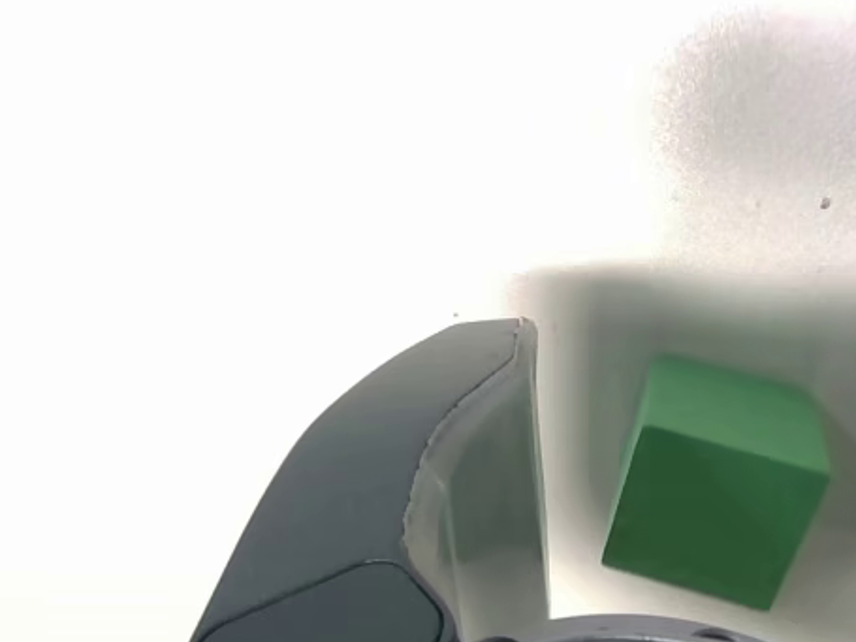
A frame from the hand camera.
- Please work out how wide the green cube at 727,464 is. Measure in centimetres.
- 4.1 cm.
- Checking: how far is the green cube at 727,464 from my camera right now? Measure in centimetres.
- 15.6 cm.
